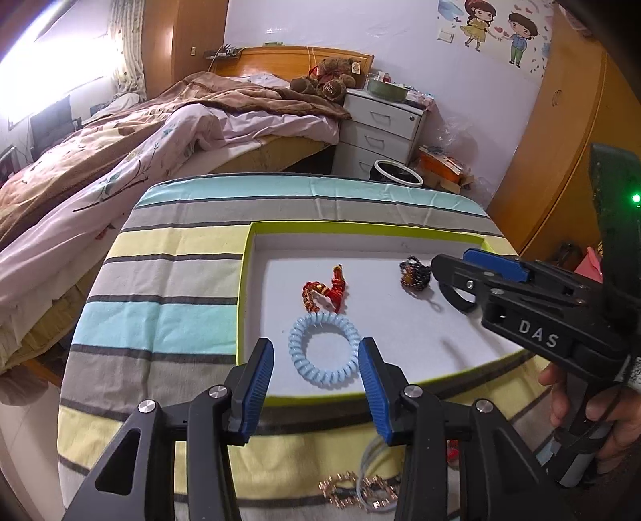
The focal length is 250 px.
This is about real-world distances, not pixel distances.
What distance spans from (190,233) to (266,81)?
1.632 metres

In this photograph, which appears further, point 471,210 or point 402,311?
point 471,210

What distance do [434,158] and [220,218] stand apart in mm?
1358

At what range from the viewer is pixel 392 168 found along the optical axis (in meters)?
1.094

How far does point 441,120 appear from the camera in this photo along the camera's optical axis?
1.136m

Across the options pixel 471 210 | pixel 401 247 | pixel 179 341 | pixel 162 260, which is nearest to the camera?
pixel 179 341

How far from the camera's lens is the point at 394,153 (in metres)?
1.091

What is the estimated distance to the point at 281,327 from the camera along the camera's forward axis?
18.3 centimetres

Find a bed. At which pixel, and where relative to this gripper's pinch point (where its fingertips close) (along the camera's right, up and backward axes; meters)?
(180,120), offset (-0.359, 0.454, -0.337)

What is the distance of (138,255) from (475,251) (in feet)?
1.037

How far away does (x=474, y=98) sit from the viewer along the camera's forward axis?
955 millimetres

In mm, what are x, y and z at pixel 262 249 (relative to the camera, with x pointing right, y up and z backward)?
(-53, 29, -227)

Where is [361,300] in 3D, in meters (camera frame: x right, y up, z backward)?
(0.038, -0.017, -0.209)

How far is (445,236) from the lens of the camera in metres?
0.254

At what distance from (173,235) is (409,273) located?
9.62 inches

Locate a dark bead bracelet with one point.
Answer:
(414, 273)

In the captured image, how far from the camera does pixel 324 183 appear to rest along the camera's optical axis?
33.0cm

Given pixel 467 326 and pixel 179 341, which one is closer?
pixel 179 341

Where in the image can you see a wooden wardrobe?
(561, 140)

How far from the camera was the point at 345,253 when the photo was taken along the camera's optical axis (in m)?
0.243

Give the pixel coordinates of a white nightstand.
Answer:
(381, 128)

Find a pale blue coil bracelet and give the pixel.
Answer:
(320, 320)
